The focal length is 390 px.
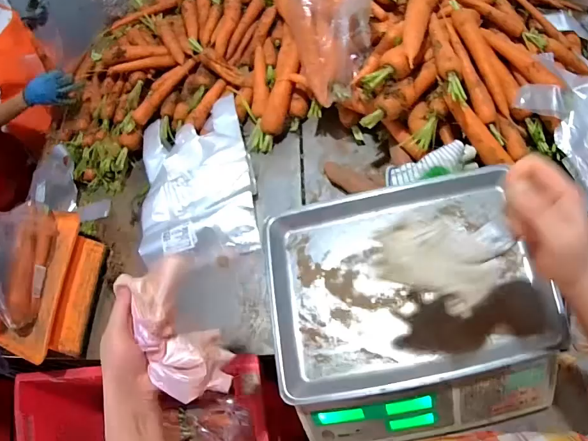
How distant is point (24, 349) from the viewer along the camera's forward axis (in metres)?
0.600

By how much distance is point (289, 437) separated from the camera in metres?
0.723

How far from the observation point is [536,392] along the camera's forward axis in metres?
0.390

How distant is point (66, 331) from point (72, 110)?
0.568 meters

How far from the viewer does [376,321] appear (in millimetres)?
434

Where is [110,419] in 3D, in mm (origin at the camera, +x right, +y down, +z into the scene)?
(-176, 177, 299)

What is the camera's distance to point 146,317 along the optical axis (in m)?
0.330

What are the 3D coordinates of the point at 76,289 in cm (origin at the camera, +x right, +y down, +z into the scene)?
(-41.0, 11.7, 64.5)

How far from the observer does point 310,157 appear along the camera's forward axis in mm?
691

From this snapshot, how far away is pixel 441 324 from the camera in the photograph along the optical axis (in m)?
0.397

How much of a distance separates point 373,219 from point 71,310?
0.557 meters

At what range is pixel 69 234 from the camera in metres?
0.652

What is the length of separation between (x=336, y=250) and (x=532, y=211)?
0.275 metres

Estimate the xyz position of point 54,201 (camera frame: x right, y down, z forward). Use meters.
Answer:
(-0.601, -0.060, 0.849)

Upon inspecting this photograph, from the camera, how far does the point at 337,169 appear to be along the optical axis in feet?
2.153

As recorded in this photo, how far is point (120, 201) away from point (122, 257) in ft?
0.417
